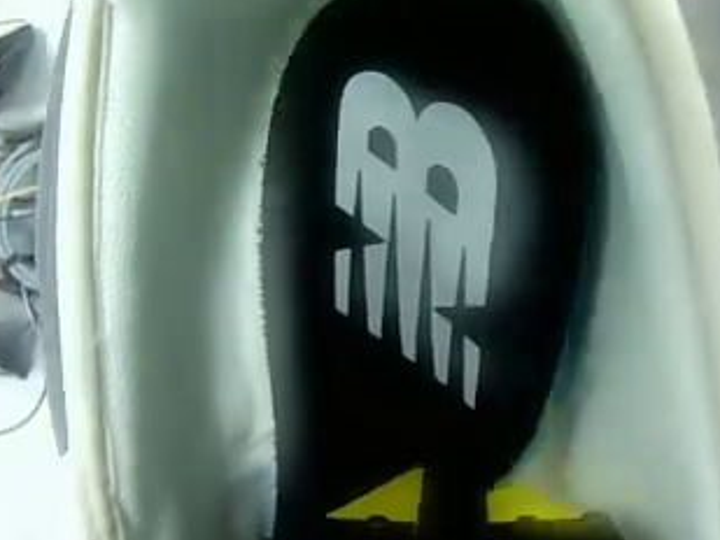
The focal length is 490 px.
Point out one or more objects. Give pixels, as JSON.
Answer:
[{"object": "insole", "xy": [418, 187]}]

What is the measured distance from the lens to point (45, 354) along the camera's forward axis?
0.169 metres

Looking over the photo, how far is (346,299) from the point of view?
94mm

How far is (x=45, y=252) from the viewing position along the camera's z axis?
0.163 meters

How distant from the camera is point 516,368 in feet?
0.298
